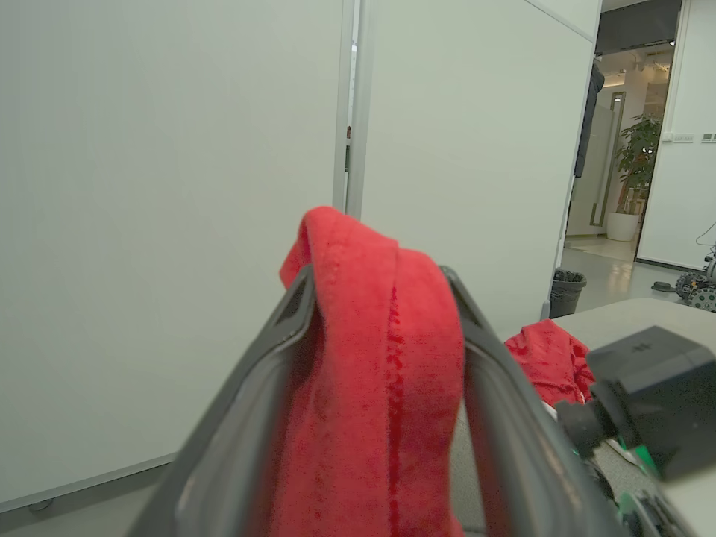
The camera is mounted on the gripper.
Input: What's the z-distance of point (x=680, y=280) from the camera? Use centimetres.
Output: 242.3
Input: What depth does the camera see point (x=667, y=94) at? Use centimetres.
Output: 350.0
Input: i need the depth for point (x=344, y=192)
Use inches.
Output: 34.6
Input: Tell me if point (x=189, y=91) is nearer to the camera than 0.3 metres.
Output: No.
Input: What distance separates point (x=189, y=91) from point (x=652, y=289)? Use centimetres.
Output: 342.2
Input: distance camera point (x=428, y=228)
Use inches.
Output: 41.0
